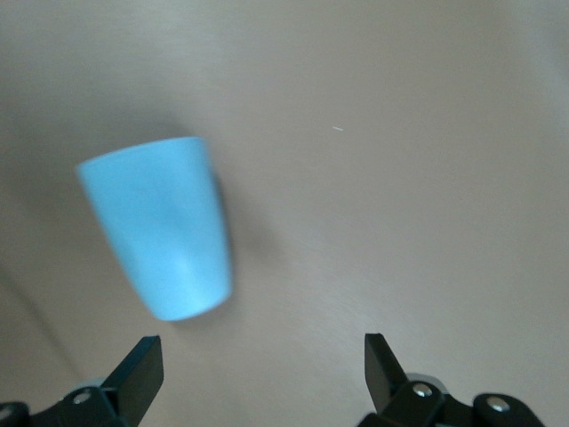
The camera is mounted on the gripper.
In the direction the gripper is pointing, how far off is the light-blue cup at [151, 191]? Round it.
4 centimeters in the pointing direction.

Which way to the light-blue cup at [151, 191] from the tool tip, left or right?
Should be left.

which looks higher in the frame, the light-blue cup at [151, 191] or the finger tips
The light-blue cup at [151, 191] is higher in the frame.

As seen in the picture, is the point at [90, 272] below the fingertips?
No.

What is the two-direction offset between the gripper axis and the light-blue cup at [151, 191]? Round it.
The gripper should go 6 centimeters to the left and 7 centimeters up.

